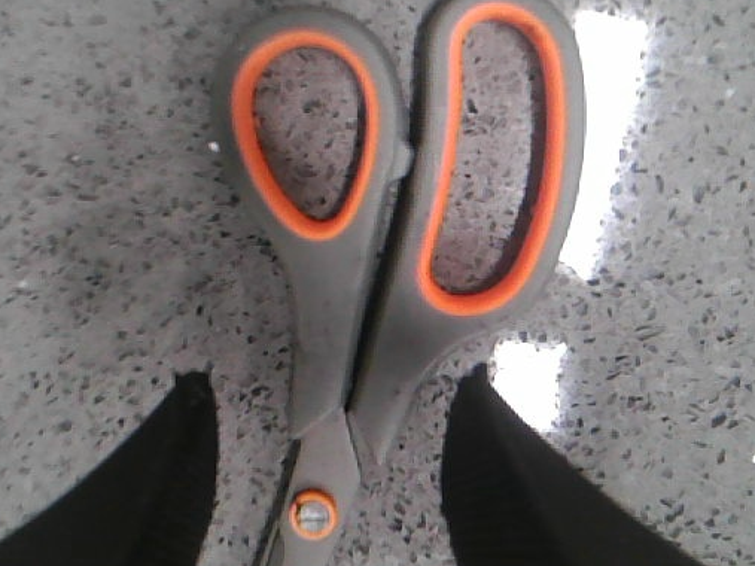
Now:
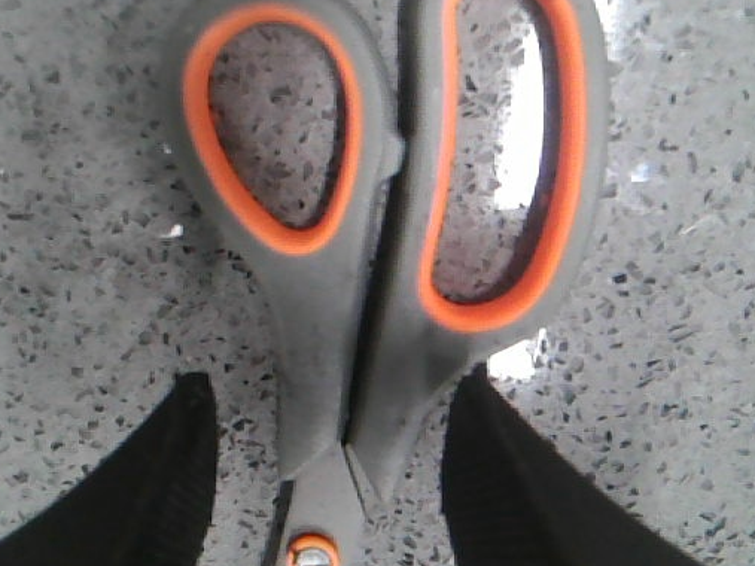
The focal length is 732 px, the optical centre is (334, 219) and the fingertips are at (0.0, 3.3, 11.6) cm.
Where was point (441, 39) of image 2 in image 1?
[448, 67]
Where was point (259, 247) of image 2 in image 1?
[285, 232]
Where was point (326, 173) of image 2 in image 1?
[346, 175]
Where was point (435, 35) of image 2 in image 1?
[443, 63]
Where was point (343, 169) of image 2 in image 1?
[359, 170]
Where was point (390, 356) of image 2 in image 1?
[390, 334]
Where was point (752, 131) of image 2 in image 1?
[712, 160]
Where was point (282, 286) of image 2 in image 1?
[301, 267]
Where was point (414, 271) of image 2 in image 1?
[414, 261]
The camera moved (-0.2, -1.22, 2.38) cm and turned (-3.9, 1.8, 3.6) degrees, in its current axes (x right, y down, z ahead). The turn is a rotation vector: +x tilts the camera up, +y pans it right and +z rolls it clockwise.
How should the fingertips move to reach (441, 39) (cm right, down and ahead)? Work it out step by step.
Same point in image 1: (448, 67)
Lens distortion: small
Corrected for the turn = (448, 67) rotated by (3.9, -1.8, -3.6) degrees = (415, 9)
Parallax in y = 9 − 39 = -30 px
Pixels from centre = 9 − 219 = -210 px
Depth = (focal length × move down − pixels from centre × move ahead) ÷ parallax = (732 × (-1.22) − (-210) × 2.38) ÷ (-30) = (-893.04 − (-499.8)) ÷ (-30) = -393.24 ÷ (-30) = 13.1 cm
Right of the camera = (x − centre x) × depth ÷ focal length = (441 − 334) × 13.1 ÷ 732 = 1.9 cm
Down from the camera = (y − centre y) × depth ÷ focal length = (39 − 219) × 13.1 ÷ 732 = -3.2 cm
Offset = (right, down, depth) − fingertips = (1.9, -3.2, 13.1) − (0.0, 3.3, 11.6) = (1.9, -6.5, 1.5) cm
Between the fingers? no
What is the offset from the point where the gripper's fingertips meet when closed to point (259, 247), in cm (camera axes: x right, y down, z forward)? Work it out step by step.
Same point in image 1: (285, 232)
Lens distortion: small
Corrected for the turn = (285, 232) rotated by (3.9, -1.8, -3.6) degrees = (261, 186)
Parallax in y = 186 − 247 = -61 px
Pixels from centre = 186 − 219 = -33 px
Depth = (focal length × move down − pixels from centre × move ahead) ÷ parallax = (732 × (-1.22) − (-33) × 2.38) ÷ (-61) = (-893.04 − (-78.54)) ÷ (-61) = -814.5 ÷ (-61) = 13.4 cm
Right of the camera = (x − centre x) × depth ÷ focal length = (259 − 334) × 13.4 ÷ 732 = -1.4 cm
Down from the camera = (y − centre y) × depth ÷ focal length = (247 − 219) × 13.4 ÷ 732 = 0.5 cm
Offset = (right, down, depth) − fingertips = (-1.4, 0.5, 13.4) − (0.0, 3.3, 11.6) = (-1.4, -2.8, 1.8) cm
Between the fingers? no
